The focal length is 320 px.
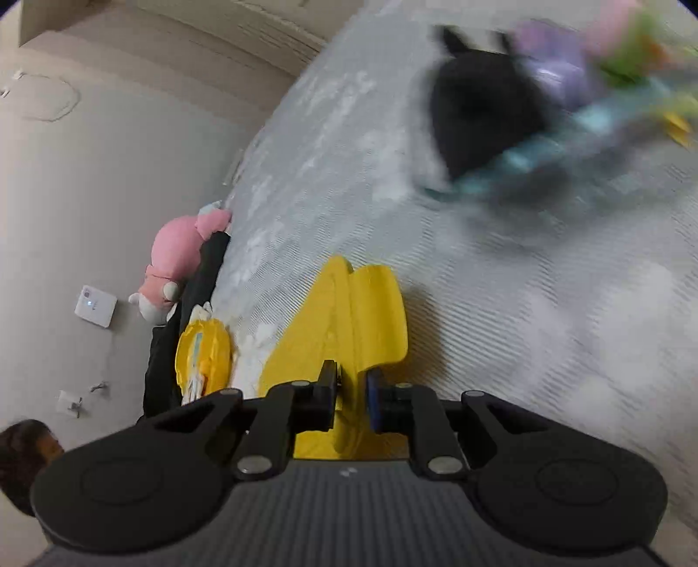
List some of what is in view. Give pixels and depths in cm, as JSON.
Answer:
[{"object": "pink plush toy", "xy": [179, 257], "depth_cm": 93.8}]

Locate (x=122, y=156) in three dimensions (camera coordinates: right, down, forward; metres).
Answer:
(-1.011, -0.616, 1.096)

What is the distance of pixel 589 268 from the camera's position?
0.363ft

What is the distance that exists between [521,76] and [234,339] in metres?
0.50

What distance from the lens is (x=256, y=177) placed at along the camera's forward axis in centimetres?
87.9

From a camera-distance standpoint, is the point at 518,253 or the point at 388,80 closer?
the point at 518,253

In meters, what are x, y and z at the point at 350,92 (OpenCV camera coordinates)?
(0.003, -0.331, 0.461)

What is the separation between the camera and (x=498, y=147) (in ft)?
0.40

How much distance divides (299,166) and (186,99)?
136.5cm

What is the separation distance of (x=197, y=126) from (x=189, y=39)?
0.80 metres

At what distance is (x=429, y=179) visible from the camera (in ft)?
0.74

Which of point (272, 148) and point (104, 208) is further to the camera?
point (104, 208)

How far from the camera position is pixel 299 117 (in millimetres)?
716

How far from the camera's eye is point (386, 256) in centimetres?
23.8

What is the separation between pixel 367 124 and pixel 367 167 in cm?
8.5

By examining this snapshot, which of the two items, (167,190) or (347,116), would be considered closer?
(347,116)

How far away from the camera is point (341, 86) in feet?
1.72

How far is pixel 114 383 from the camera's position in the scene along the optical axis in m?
0.94
